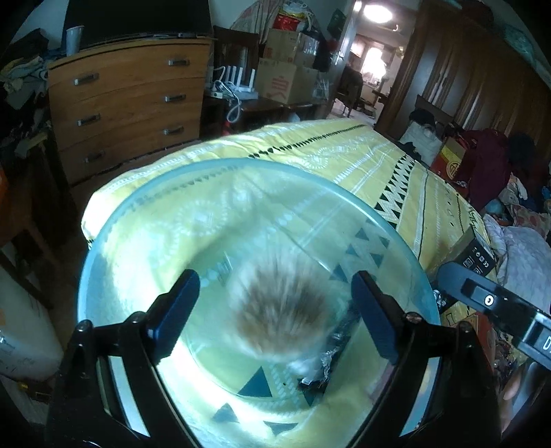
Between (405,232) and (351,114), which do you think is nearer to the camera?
(405,232)

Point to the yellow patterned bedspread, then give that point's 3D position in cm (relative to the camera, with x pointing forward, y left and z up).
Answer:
(344,152), at (69.0, -25.6, 23.7)

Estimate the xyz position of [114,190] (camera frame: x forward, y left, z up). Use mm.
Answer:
(324, 307, 56)

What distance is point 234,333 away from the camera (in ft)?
0.704

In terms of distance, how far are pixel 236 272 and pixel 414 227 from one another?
20.54 inches

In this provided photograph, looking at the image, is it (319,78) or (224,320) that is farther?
(319,78)

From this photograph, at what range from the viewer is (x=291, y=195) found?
31.0 centimetres

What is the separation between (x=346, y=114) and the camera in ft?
11.077

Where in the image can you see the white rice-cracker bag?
[282,310]

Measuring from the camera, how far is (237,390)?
0.170m

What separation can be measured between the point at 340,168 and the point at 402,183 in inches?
12.96

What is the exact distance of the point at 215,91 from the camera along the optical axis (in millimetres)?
1037

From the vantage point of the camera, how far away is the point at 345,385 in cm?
19.1

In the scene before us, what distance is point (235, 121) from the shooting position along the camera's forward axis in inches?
44.60

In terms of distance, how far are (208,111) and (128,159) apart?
2.038 ft

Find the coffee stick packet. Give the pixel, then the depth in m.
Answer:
(324, 376), 0.199 m

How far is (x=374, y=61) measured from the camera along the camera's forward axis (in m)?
2.965

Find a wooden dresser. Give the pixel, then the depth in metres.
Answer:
(127, 103), 0.632 metres

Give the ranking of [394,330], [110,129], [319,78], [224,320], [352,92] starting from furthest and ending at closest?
[352,92] → [319,78] → [110,129] → [224,320] → [394,330]

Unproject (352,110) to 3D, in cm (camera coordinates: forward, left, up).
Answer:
(372.7, -164.5, 224.7)

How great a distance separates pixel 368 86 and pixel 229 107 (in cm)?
373.5
